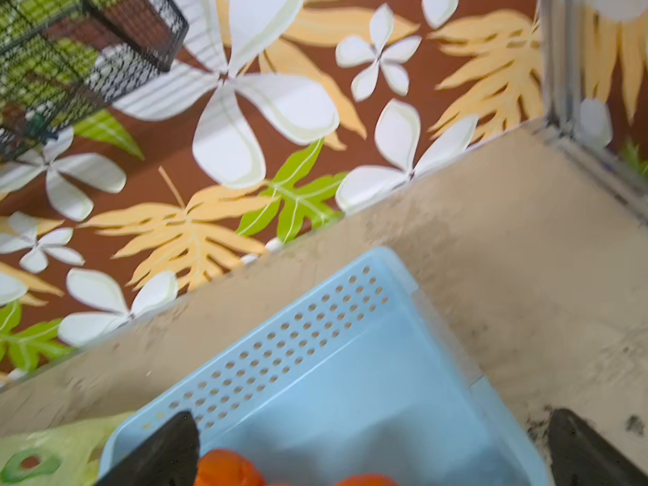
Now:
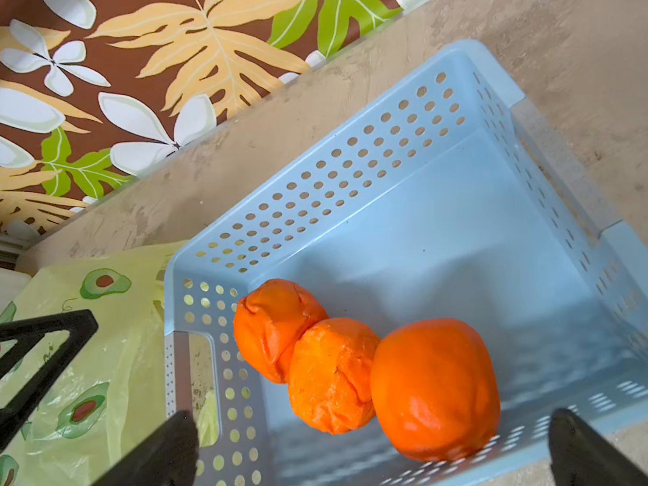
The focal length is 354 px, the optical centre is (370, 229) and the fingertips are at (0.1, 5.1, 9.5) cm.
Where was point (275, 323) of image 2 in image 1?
out of view
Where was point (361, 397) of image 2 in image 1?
out of view
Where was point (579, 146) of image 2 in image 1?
[471, 320]
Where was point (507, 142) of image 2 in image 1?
[418, 317]
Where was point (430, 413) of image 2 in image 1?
out of view
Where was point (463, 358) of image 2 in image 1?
out of view
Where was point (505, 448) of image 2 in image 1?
out of view
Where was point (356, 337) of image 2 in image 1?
out of view
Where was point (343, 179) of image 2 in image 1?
[290, 348]
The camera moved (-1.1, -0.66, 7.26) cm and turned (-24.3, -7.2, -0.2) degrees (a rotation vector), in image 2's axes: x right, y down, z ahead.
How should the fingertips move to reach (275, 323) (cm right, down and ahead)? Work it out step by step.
Same point in image 1: out of view, so can't triangulate
Depth ~ 24.9 cm
Right of the camera ~ -6.7 cm
Down from the camera ~ 6.1 cm
From the fingertips = (right, down, depth) - fingertips = (-6.7, 6.1, 24.9) - (0.1, 5.1, 9.5) = (-6.8, 1.0, 15.4) cm
Is that point where the fingertips would close? no
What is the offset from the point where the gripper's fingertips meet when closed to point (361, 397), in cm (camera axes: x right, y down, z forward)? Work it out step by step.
Same point in image 1: out of view, so can't triangulate
Depth ~ 22.5 cm
Right of the camera ~ -0.6 cm
Down from the camera ~ 10.0 cm
From the fingertips = (right, down, depth) - fingertips = (-0.6, 10.0, 22.5) - (0.1, 5.1, 9.5) = (-0.7, 4.9, 13.0) cm
Is that point where the fingertips would close? no
